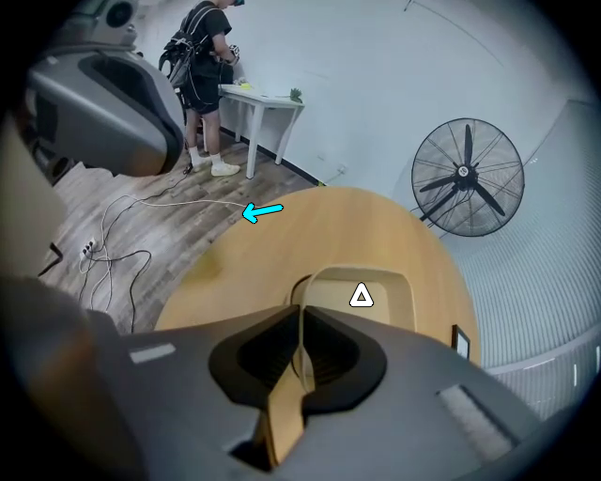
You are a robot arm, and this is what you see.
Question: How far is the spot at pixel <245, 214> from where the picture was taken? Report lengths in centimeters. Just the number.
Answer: 110.4

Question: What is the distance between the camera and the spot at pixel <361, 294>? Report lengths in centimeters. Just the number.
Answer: 16.1

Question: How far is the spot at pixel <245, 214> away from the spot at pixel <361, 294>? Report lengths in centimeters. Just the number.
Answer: 111.8

